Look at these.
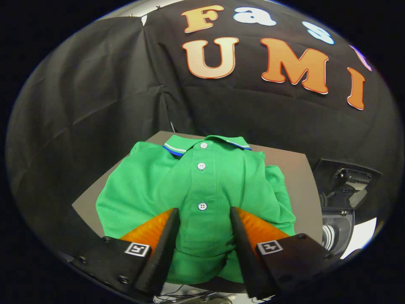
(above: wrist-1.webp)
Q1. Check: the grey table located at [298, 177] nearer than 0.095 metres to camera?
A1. No

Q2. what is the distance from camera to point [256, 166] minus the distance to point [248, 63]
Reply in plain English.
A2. Around -0.417 metres, I think.

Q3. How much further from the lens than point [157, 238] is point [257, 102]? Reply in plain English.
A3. by 0.634 metres

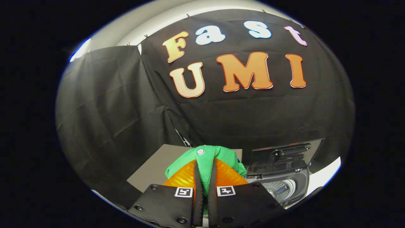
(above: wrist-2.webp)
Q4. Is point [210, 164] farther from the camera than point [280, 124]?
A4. No

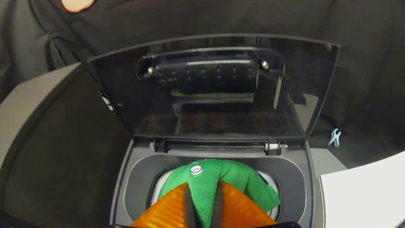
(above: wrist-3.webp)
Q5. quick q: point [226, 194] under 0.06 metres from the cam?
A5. No

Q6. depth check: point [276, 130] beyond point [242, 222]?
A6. Yes

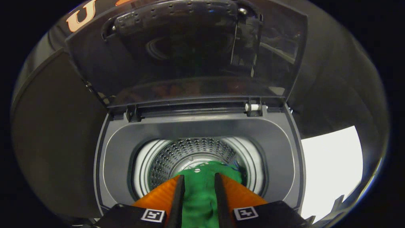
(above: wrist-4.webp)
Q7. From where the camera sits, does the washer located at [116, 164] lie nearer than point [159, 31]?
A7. No

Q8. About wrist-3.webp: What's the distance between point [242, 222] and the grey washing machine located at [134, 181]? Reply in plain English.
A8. I get 0.304 metres.

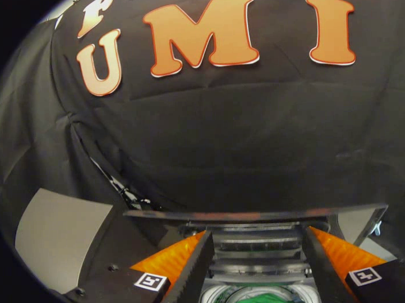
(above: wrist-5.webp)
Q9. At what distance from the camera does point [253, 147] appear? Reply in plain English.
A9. Maybe 0.720 metres.

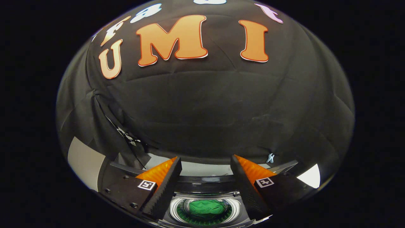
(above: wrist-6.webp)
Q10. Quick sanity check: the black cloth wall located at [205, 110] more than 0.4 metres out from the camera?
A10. Yes

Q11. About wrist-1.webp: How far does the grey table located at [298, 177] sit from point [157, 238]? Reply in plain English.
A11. I'd say 0.239 metres.

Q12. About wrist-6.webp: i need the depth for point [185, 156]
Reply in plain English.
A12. It's 1.120 metres away.

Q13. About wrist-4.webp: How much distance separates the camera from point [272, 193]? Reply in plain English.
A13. It's 0.171 metres away.

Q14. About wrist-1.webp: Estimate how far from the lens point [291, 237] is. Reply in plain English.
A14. Roughly 0.060 metres.

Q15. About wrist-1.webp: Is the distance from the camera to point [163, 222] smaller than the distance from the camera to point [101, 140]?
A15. Yes

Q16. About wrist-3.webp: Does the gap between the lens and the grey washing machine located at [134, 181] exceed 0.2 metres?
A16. Yes

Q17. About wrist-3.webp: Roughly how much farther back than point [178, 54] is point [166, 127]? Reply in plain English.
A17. Depth difference is 0.113 metres.

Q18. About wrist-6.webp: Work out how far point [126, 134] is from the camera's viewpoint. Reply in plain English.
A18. Roughly 0.934 metres.

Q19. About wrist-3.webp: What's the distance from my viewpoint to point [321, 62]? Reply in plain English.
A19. That's 0.197 metres.

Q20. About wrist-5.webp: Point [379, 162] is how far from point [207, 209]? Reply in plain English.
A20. Estimated: 0.998 metres.

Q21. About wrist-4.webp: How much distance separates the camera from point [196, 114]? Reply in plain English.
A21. That's 0.227 metres.

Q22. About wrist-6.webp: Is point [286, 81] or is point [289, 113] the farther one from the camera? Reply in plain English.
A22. point [289, 113]

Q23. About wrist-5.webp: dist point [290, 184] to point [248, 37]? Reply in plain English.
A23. 0.717 metres or so.

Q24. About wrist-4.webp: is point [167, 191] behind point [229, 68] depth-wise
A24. No

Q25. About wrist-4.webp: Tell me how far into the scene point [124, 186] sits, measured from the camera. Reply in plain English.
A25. It's about 0.187 metres away.

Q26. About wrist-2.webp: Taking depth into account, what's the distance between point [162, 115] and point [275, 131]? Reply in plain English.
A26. About 1.156 metres, straight-line.

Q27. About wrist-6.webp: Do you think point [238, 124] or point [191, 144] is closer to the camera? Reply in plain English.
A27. Closer: point [238, 124]

